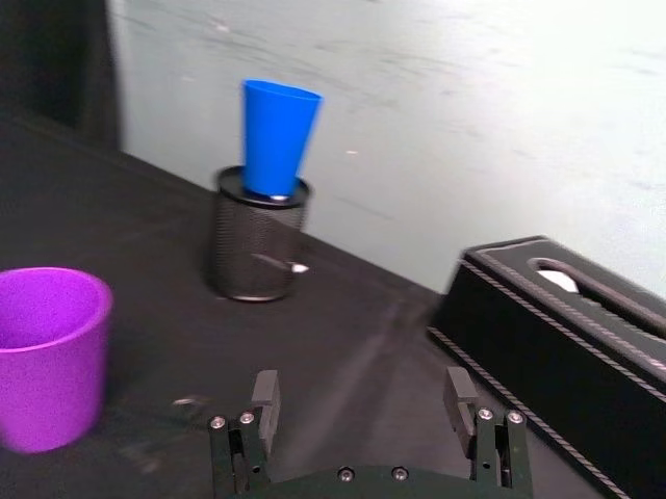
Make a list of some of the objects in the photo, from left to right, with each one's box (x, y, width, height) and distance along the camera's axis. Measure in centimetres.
- purple cup: [0, 267, 112, 186]; 22.6 cm
- black mesh pen holder: [211, 166, 99, 135]; 33.3 cm
- blue cup: [244, 80, 79, 116]; 30.1 cm
- black tissue box: [429, 236, 237, 263]; 26.9 cm

